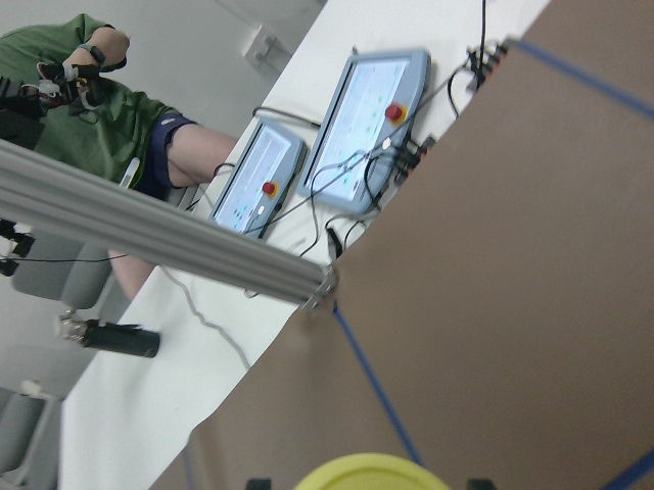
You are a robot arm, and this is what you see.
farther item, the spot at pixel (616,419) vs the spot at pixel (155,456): the spot at pixel (155,456)
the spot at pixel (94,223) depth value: 45.4 centimetres
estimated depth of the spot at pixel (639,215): 42.2 centimetres
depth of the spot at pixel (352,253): 66.9 centimetres
